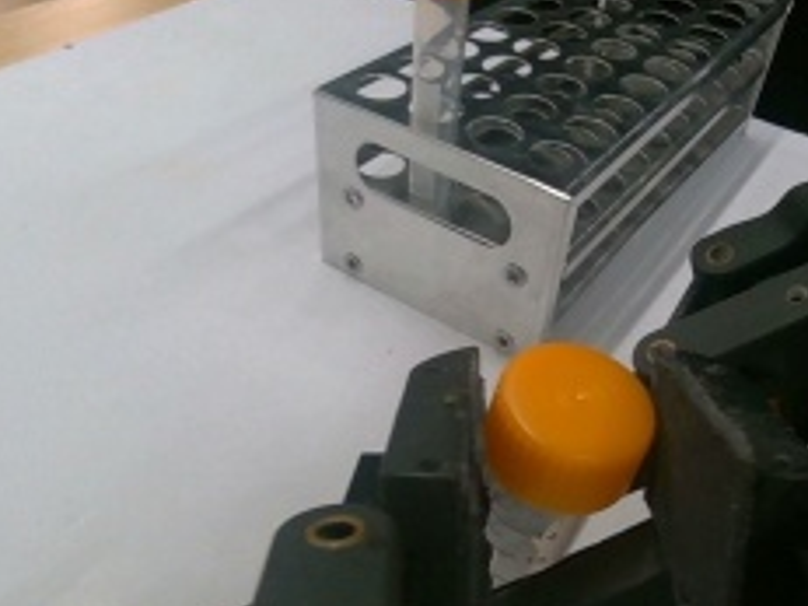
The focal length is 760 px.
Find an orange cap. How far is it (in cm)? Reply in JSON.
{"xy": [568, 422], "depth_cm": 9.4}
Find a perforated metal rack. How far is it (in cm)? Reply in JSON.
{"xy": [617, 68], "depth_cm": 29.5}
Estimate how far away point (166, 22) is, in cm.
44.8
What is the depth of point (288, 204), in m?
0.337
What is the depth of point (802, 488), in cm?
7.1
